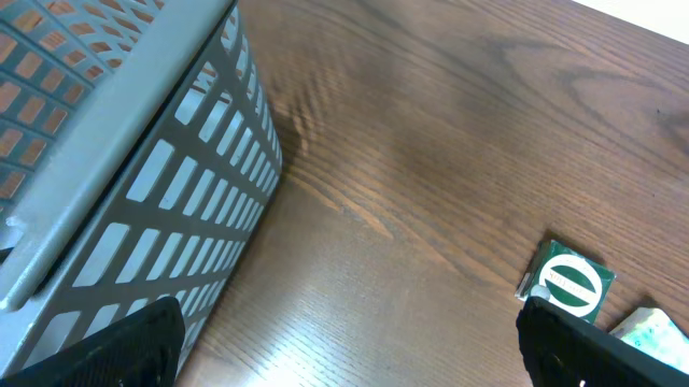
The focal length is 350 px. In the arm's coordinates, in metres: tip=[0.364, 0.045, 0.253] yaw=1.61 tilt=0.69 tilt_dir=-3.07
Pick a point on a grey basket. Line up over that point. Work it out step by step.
Grey basket: at (128, 161)
Spot straight below the gripper: (350, 289)
Gap right in the picture ≈ -0.068 m
Gap up in the picture ≈ 0.045 m
Picture right, in the arm's axes = (cos(yaw), sin(yaw)) = (cos(1.61), sin(1.61)) = (-0.039, 0.999)
Picture up, in the arm's axes = (-sin(yaw), cos(yaw)) = (-0.999, -0.039)
Move = gap right × picture right + gap up × picture up = -0.068 × (-0.039, 0.999) + 0.045 × (-0.999, -0.039) = (-0.042, -0.070) m
Goal = tip + move = (0.364, 0.045) + (-0.042, -0.070) = (0.322, -0.025) m
Length of the move = √((-0.042)² + (-0.070)²) = 0.082 m
Lined up to begin with (within 0.02 m)? 0.082 ≥ 0.02, so no
